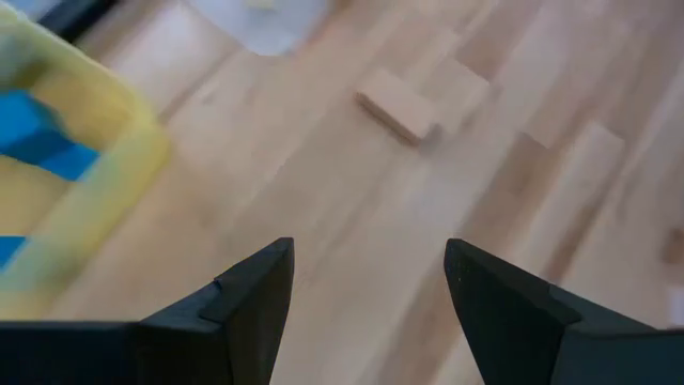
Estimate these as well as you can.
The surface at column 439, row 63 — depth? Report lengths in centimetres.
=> It's about 28.9 centimetres away.
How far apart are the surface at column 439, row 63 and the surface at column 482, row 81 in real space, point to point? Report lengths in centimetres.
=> ~3.9 centimetres
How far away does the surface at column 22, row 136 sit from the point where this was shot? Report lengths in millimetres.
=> Roughly 202 millimetres from the viewpoint.
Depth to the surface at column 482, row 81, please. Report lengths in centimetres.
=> 28.9 centimetres from the camera.
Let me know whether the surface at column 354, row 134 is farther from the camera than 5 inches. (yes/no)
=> yes
